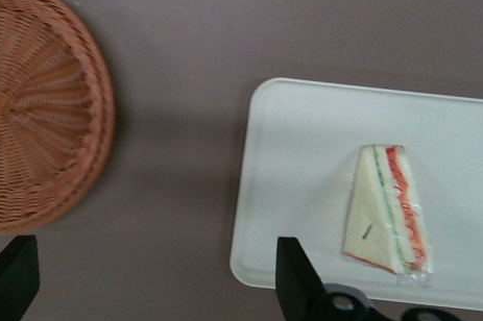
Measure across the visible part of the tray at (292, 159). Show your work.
Physical span ≈ 26.7 cm
Opposite edges: (373, 299), (396, 90)
Span in the image = sqrt((396 - 373)^2 + (299 - 90)^2) = 210 px
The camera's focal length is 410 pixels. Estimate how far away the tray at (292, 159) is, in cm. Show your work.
Depth = focal length * physical span / span in the image = 410 * 26.7 / 210 = 52.1 cm
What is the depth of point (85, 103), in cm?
47.1
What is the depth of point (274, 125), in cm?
48.2
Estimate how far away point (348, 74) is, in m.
0.471
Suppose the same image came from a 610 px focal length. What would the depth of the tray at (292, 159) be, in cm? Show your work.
Depth = focal length * physical span / span in the image = 610 * 26.7 / 210 = 77.6 cm
